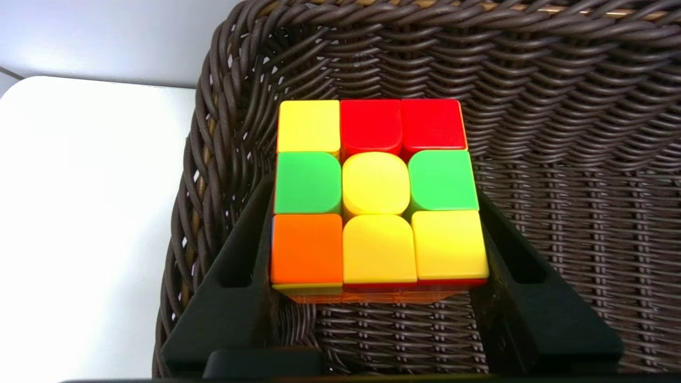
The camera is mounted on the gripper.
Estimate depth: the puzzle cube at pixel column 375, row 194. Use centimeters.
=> 9.8 cm.
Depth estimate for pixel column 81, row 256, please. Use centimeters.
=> 23.7 cm.
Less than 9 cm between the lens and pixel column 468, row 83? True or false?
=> False.
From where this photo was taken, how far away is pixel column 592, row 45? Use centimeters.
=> 11.9 cm.
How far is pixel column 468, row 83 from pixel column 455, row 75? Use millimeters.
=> 8 mm.
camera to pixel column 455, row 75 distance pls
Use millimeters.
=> 141 mm.
